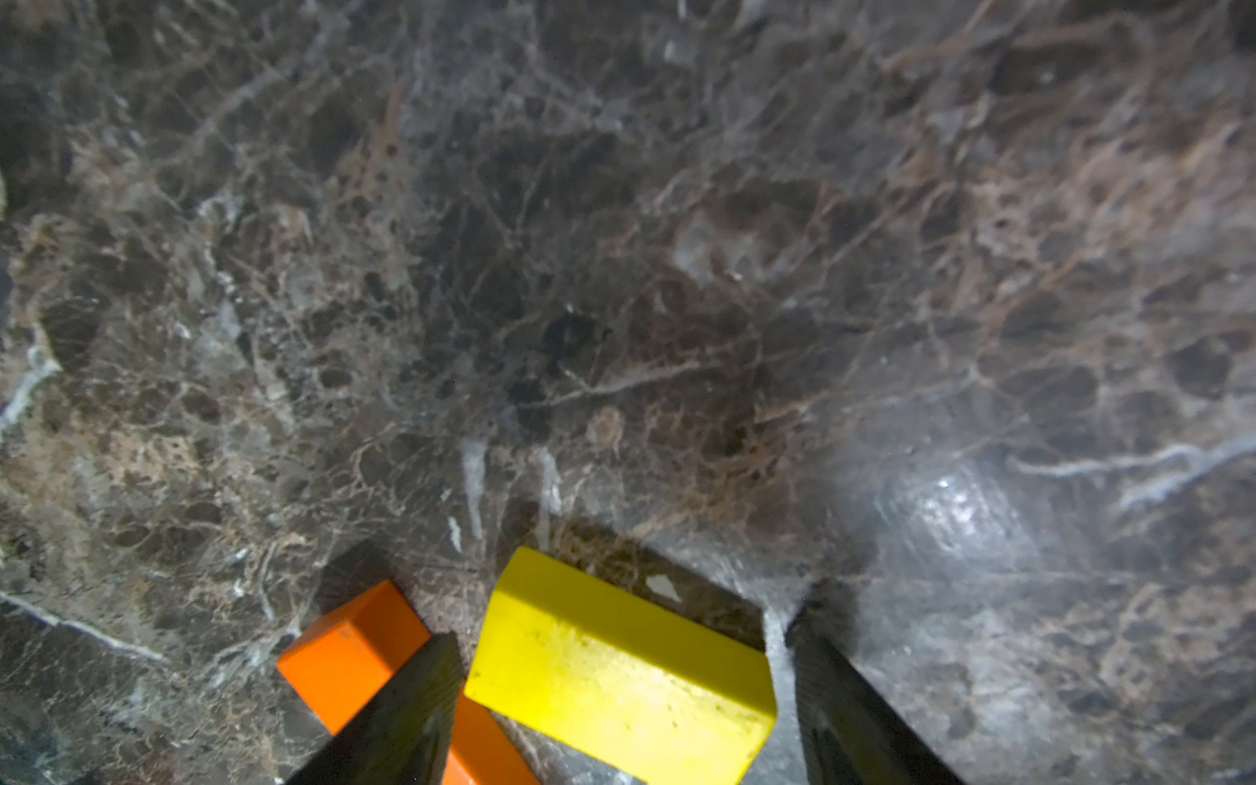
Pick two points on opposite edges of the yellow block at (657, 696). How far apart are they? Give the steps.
Actual size: about 5.9 cm
Opposite edges: (485, 619), (762, 744)
Apparent size = sqrt((762 - 485)^2 + (744 - 619)^2) = 304 px
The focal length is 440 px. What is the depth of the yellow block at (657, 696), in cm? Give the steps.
Depth = focal length * actual size / apparent size = 440 * 5.9 / 304 = 8.5 cm
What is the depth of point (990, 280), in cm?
7.1
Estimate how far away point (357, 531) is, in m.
0.11
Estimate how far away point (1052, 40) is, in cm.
6.2
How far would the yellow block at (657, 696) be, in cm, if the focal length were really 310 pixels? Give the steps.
Depth = focal length * actual size / apparent size = 310 * 5.9 / 304 = 6.0 cm
